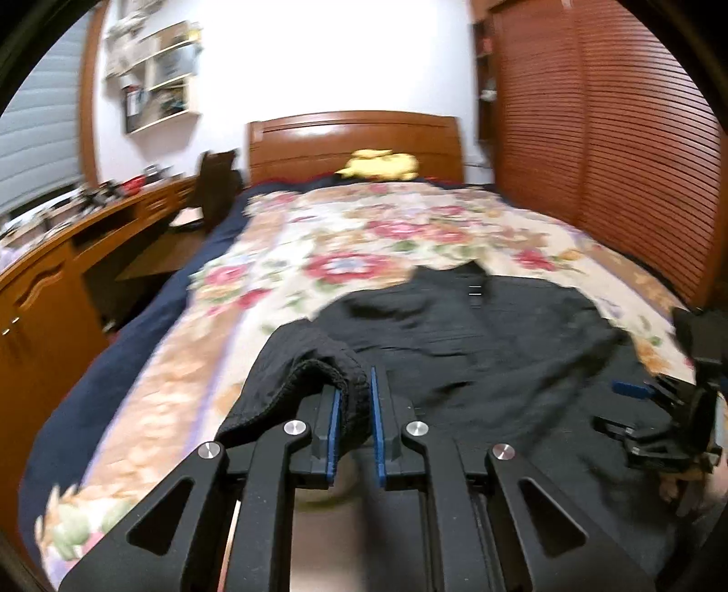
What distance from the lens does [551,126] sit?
877 mm

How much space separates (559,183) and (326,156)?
1317 millimetres

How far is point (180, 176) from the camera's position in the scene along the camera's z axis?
148.7 centimetres

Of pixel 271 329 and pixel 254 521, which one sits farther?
pixel 271 329

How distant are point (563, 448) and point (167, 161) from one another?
2316 mm

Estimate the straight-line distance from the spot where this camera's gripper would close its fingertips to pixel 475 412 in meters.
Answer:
0.215

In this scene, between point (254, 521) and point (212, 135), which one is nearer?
point (254, 521)

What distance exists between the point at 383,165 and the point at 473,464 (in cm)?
162.5

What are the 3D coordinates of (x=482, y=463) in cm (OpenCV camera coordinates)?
(3.3, 4.1, 6.2)

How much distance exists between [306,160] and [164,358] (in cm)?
153.8

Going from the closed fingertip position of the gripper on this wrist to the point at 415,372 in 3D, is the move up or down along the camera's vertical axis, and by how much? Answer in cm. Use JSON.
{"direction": "down", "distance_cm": 4.6}

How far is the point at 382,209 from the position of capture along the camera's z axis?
110.7cm

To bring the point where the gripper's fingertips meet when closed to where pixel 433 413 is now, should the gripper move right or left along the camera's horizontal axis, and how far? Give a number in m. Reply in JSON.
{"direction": "right", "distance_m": 0.084}

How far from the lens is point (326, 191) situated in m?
1.335

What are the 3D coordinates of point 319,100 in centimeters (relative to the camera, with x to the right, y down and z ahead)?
(-24.6, -132.6, 143.3)

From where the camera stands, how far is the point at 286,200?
4.231 ft

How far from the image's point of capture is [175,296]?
0.563 m

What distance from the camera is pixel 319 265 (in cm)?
65.8

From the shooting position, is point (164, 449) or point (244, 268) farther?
point (244, 268)

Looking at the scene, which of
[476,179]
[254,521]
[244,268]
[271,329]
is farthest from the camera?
[476,179]

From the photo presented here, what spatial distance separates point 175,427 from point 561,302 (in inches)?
26.48

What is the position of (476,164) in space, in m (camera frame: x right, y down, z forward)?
(0.857, -1.051, 1.735)

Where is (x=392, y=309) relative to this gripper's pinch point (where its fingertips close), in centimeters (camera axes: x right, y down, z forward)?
(5.5, -3.4, 31.7)

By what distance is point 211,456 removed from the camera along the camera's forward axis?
6.0cm

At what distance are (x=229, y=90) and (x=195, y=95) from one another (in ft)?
0.762

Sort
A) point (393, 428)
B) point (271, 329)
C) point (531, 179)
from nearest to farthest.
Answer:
point (393, 428) < point (271, 329) < point (531, 179)

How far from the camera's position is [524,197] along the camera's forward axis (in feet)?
4.012
